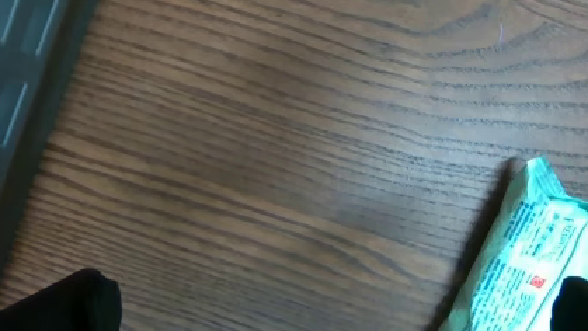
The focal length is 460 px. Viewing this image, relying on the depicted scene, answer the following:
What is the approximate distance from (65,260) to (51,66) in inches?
3.58

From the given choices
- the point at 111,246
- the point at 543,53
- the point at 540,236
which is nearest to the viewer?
the point at 540,236

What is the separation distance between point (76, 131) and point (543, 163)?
0.215m

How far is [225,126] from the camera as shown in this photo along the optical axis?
0.718 feet

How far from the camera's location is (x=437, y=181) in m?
0.209

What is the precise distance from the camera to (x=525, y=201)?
18.0cm

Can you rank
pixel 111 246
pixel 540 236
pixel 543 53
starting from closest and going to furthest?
pixel 540 236
pixel 543 53
pixel 111 246

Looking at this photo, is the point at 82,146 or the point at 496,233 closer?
the point at 496,233

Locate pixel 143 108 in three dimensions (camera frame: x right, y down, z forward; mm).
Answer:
(-71, -27, 223)

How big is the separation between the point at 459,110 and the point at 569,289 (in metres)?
0.132

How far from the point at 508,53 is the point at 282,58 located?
10.7 centimetres

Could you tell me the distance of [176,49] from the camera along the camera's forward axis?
221 millimetres

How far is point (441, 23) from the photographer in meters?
0.208

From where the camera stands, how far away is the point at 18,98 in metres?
0.179

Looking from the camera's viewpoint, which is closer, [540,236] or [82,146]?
[540,236]

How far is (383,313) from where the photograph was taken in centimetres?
21.2

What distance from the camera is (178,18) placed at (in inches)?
8.70

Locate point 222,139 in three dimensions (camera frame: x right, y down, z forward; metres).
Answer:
(-0.033, -0.013, 0.219)

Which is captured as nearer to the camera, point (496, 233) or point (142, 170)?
point (496, 233)

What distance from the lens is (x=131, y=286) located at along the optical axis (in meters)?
0.224

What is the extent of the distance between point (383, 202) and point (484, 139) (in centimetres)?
5.6

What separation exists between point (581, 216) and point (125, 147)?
0.665 ft

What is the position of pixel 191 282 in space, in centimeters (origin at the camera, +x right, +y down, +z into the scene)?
(-4.7, 5.4, 22.1)
